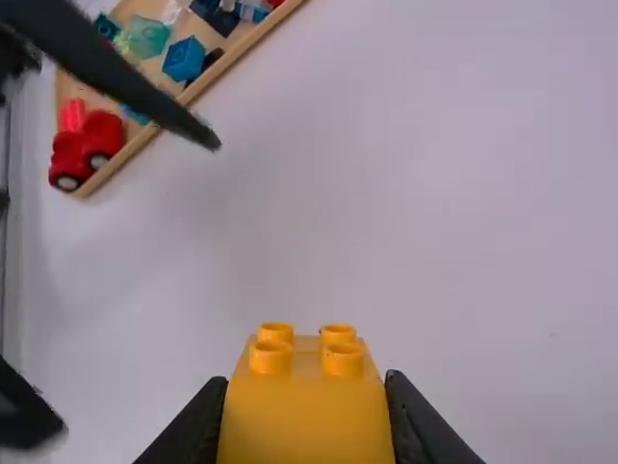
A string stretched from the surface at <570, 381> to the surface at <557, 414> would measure 15 mm.
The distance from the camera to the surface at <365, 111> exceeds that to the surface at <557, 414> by 115 mm.
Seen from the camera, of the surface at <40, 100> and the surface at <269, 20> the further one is the surface at <40, 100>.
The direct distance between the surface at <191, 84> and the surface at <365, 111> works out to 183 mm.
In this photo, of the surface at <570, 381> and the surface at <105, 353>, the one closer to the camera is the surface at <570, 381>.
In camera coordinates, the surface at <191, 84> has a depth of 397 mm.
